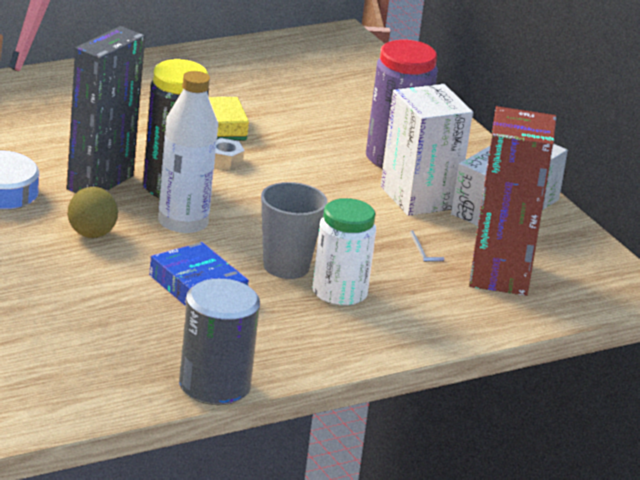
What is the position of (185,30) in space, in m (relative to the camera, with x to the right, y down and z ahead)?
(-0.173, -0.270, 3.331)

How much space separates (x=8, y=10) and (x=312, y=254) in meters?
0.584

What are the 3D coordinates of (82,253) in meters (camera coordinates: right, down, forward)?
(-0.262, 0.015, 2.851)

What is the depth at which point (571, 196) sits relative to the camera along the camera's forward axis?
3.290 meters

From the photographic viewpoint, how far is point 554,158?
9.911 ft

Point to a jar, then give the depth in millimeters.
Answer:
(344, 252), 2771 millimeters

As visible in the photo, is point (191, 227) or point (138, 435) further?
point (191, 227)

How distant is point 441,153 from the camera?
297.7 cm

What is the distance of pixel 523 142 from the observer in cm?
278.0

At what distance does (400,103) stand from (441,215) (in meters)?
0.141

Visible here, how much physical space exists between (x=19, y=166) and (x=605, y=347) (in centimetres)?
69.2

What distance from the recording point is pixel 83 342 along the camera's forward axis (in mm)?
2694

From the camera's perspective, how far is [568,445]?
11.128 ft

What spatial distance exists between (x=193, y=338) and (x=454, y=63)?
3.307ft

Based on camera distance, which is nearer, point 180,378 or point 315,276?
point 180,378

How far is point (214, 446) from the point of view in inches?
146.27

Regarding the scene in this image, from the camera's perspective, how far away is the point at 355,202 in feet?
9.167

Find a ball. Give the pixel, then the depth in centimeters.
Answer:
(92, 212), 284.6 centimeters

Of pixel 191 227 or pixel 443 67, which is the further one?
pixel 443 67
